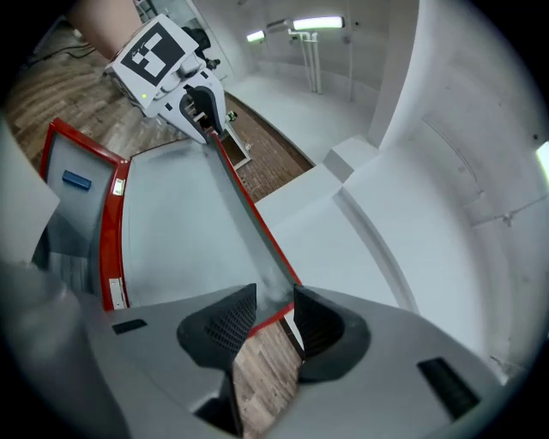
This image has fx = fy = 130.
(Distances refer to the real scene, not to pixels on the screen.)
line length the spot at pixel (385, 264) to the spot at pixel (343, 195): 0.97 m
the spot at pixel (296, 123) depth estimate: 1.93 m
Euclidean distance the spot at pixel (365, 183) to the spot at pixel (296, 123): 1.59 m
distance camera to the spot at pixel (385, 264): 1.17 m
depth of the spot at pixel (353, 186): 1.37 m
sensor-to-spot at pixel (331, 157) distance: 1.40 m
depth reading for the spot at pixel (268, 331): 1.05 m
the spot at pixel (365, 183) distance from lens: 1.33 m
